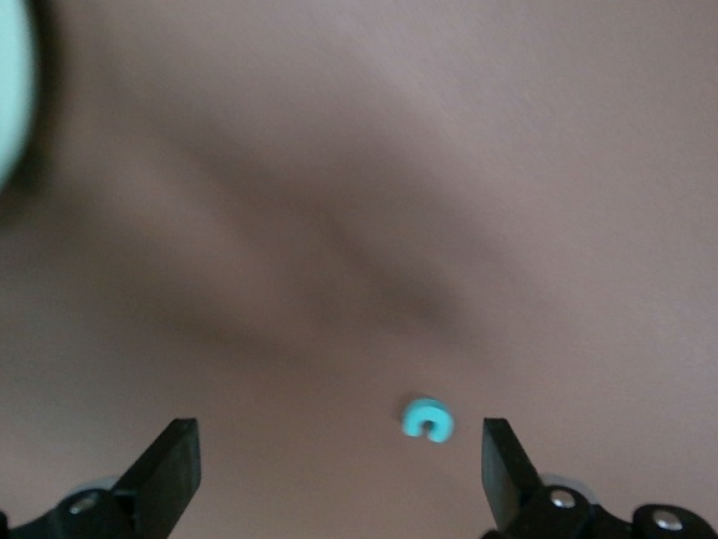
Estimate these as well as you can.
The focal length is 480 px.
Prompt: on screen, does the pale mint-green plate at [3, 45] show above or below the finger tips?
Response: above

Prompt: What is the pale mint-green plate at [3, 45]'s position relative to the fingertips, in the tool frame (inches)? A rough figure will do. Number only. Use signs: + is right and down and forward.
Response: -6, -6, 2

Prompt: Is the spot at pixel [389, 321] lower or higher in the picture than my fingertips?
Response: higher

